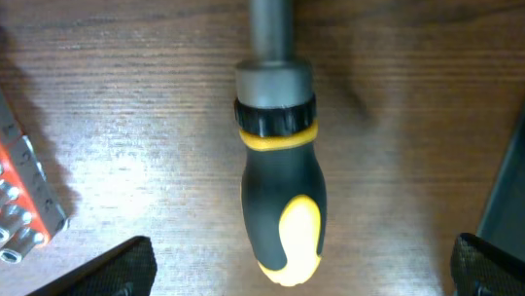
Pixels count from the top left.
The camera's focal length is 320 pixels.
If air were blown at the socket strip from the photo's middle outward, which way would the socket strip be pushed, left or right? Left.
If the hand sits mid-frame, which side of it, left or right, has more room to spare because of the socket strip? Right.
